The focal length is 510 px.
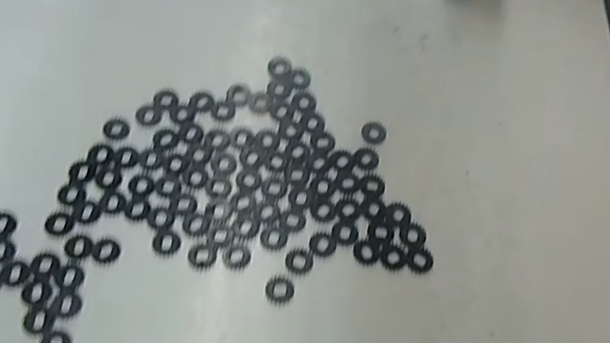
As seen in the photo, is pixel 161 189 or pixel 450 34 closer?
pixel 161 189

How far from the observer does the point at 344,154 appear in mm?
215

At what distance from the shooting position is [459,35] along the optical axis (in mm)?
241

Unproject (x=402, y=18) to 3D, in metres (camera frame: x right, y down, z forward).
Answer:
(0.048, -0.074, 0.248)

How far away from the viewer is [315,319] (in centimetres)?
18.6

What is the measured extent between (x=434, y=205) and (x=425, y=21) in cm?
9.6

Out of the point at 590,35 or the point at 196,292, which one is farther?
the point at 590,35

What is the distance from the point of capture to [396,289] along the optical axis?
7.58 inches

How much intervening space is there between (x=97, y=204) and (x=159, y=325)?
0.181 feet

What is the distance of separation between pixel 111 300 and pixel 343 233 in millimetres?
90

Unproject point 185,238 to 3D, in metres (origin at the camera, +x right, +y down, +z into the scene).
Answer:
(-0.046, 0.026, 0.197)

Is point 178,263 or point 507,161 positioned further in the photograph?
point 507,161

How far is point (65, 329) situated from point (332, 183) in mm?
113

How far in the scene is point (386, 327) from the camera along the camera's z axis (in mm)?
187

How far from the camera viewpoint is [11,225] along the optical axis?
19.5cm

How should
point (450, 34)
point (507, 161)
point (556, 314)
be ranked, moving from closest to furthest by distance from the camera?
point (556, 314)
point (507, 161)
point (450, 34)

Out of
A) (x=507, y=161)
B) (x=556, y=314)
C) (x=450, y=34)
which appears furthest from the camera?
(x=450, y=34)

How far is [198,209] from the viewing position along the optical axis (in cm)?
20.2

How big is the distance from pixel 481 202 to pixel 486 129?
0.035 m

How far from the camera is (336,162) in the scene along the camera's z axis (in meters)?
0.214

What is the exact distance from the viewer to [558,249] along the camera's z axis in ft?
0.642

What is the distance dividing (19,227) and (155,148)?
2.31 inches

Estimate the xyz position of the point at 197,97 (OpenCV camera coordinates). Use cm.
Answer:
(-4.7, -3.2, 22.3)
